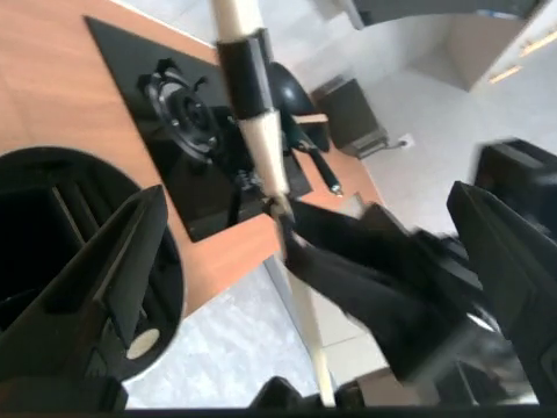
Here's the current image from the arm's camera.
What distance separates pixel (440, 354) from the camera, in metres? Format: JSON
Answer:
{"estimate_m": 0.163}
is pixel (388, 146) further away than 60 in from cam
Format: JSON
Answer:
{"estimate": true}
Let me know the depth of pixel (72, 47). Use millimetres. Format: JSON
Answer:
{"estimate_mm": 542}
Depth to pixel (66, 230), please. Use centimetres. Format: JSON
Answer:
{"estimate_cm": 20.0}
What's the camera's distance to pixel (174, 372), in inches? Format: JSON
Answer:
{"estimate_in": 56.3}
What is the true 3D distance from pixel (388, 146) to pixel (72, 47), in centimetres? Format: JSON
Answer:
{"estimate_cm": 176.3}
